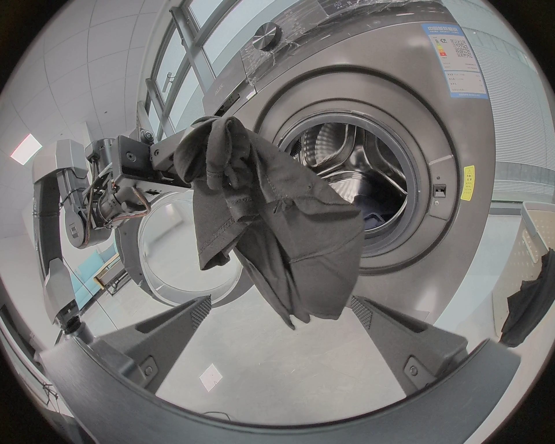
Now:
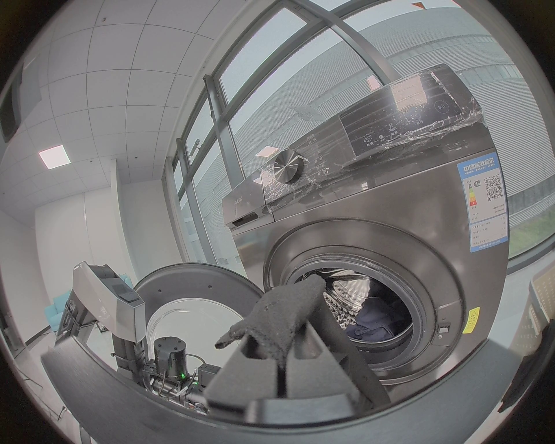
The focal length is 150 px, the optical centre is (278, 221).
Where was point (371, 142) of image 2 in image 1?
[341, 6]
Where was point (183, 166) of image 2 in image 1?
[157, 105]
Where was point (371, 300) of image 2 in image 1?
[359, 198]
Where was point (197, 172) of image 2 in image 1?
[173, 107]
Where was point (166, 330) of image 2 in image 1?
[156, 231]
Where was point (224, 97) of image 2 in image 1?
[195, 22]
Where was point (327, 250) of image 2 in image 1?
[311, 109]
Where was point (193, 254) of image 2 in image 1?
hidden
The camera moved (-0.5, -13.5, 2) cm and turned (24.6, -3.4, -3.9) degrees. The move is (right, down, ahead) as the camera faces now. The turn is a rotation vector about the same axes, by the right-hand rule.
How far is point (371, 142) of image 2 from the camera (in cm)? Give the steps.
Match in image 1: (341, 6)
Lens distortion: too large to triangulate
Depth by eye ≈ 15.8 cm
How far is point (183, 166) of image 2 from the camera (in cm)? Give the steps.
Match in image 1: (157, 105)
Lens distortion: too large to triangulate
Depth by eye ≈ 251.0 cm
